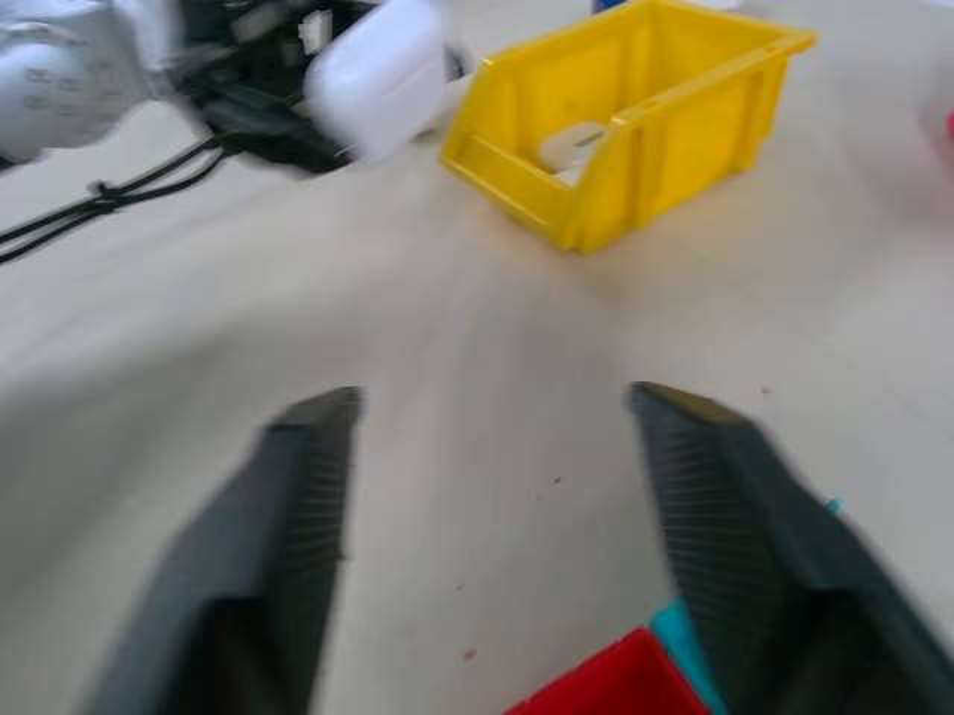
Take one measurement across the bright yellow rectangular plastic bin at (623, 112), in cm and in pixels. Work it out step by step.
Physical size ≈ 19.2 cm
Edge pixels: (478, 187), (788, 27)
Apparent size = √((788 - 478)² + (187 - 27)²) = 349 px
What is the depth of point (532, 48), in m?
0.348
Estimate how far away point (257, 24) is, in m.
0.218
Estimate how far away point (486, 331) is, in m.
0.289
